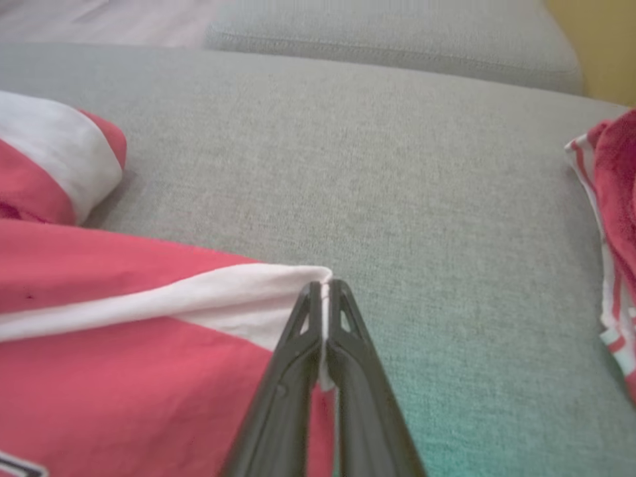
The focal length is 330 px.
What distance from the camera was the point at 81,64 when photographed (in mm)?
282

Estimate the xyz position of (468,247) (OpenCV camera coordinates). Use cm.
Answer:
(7.4, 0.4, 16.0)

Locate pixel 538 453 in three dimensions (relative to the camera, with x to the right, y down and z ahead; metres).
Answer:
(0.078, 0.076, 0.107)

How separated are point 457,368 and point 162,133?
0.208 m

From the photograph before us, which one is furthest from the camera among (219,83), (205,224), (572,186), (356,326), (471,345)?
(219,83)

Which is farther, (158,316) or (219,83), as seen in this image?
(219,83)

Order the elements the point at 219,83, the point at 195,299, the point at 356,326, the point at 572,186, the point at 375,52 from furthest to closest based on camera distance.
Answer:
the point at 375,52 > the point at 219,83 > the point at 572,186 > the point at 195,299 > the point at 356,326

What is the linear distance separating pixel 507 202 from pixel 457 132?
0.068 meters

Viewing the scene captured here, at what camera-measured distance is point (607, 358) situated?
0.418ft

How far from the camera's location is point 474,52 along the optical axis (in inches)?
16.82

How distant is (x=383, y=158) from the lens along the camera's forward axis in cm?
20.1

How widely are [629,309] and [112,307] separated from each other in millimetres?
199

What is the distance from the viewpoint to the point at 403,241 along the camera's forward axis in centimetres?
16.0

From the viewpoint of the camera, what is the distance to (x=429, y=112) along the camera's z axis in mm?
242

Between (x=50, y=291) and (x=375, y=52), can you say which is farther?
(x=375, y=52)

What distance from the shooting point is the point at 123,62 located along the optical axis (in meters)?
0.285

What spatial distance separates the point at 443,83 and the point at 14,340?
32.1 centimetres

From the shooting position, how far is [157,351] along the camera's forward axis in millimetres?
100

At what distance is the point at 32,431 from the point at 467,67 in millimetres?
517

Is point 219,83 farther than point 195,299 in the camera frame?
Yes

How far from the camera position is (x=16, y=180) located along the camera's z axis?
129 millimetres

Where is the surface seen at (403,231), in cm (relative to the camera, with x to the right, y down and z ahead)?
(4.3, -0.3, 16.4)

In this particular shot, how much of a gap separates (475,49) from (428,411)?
1.528 feet
